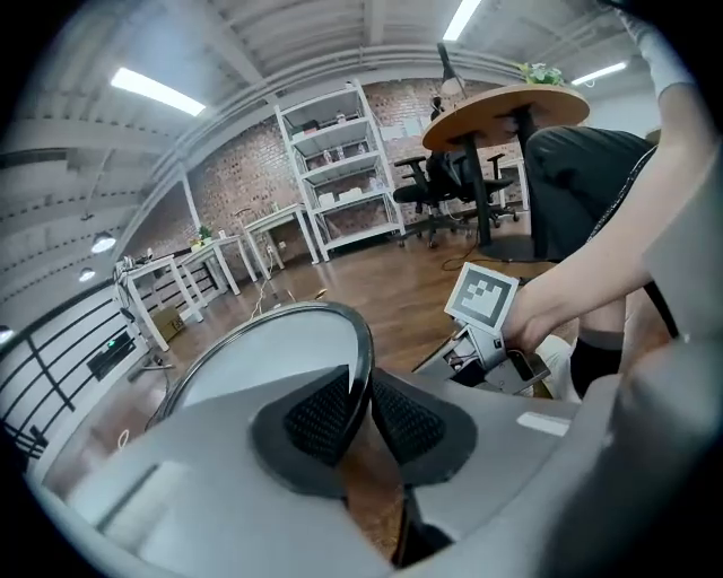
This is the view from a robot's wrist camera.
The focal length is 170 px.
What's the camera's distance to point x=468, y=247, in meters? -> 1.07 meters
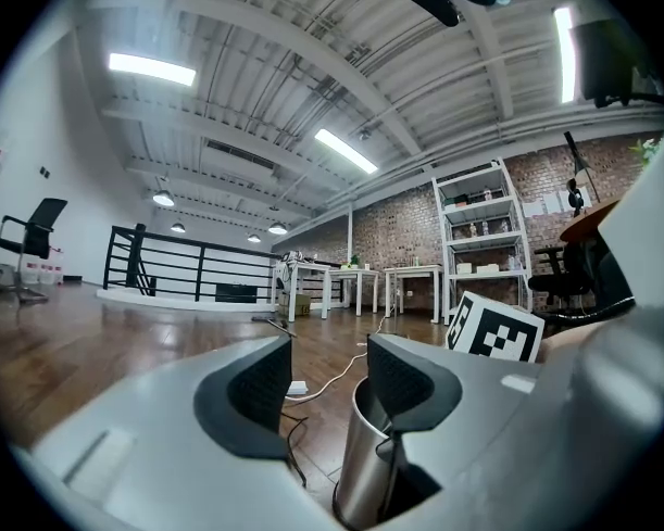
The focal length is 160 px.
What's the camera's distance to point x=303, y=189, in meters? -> 3.86 meters
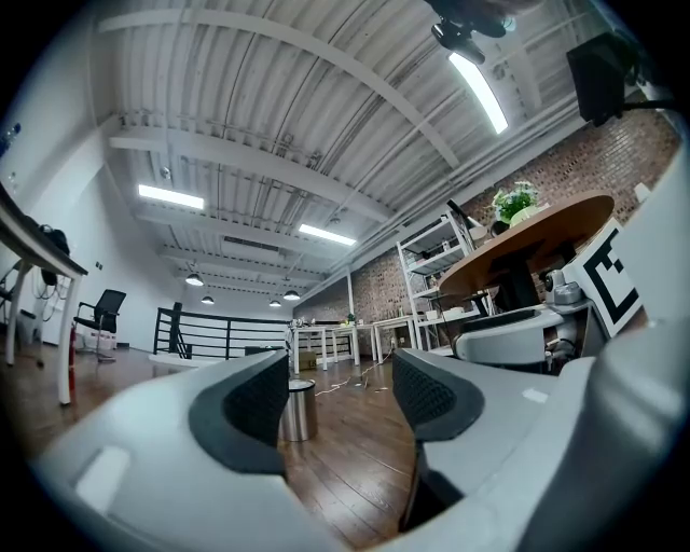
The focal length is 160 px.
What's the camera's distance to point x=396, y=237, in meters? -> 3.50 meters
